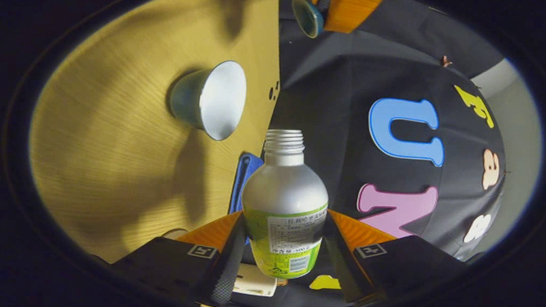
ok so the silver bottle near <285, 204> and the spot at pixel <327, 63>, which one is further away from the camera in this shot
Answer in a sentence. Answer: Looking at the silver bottle near <285, 204> and the spot at pixel <327, 63>, the one further back is the spot at pixel <327, 63>.
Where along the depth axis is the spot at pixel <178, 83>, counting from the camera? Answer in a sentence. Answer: The spot at pixel <178, 83> has a depth from the camera of 11.6 centimetres.
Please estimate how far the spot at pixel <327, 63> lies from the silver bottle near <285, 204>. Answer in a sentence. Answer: The actual distance between the spot at pixel <327, 63> and the silver bottle near <285, 204> is close to 68.4 centimetres.
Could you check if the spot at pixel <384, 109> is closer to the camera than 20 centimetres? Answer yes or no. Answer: No.
